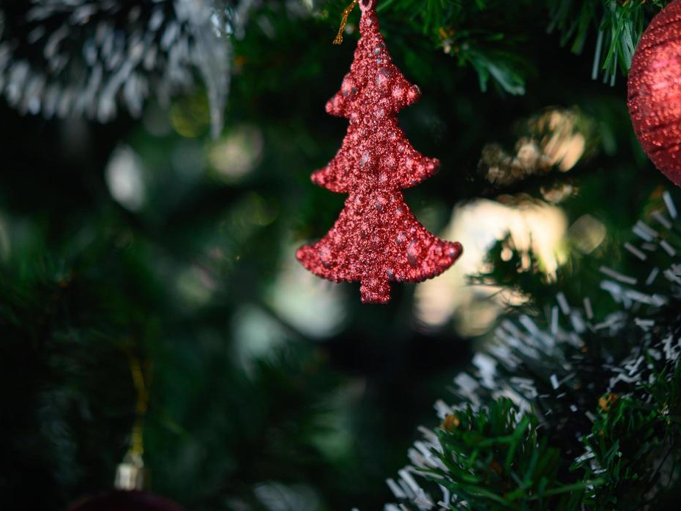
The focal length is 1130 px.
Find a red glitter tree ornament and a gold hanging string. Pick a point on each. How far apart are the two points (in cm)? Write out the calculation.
Red glitter tree ornament: pixel (376, 180), depth: about 28.1 cm
Gold hanging string: pixel (139, 405), depth: about 35.5 cm
Offset in the image plane: about 10.4 cm
Depth offset = 35.5 - 28.1 = 7.4 cm
Distance = sqrt(offset in the image plane^2 + depth offset^2) = sqrt(10.4^2 + 7.4^2) = 12.8 cm
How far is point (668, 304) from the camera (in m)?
0.28
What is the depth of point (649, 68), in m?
0.24
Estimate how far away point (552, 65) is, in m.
0.35
